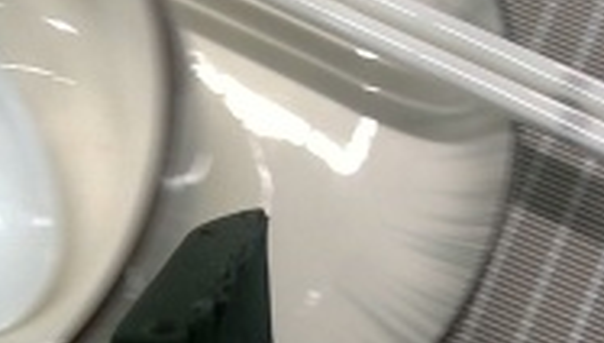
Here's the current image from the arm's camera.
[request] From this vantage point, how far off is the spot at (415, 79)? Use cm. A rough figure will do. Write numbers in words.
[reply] eighteen centimetres
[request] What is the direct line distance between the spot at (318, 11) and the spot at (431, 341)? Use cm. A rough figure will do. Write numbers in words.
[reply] nine centimetres
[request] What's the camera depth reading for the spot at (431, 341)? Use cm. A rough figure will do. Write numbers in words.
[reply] fifteen centimetres
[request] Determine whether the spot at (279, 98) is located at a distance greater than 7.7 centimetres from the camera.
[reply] yes
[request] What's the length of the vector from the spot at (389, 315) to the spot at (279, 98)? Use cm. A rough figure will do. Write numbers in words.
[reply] six centimetres
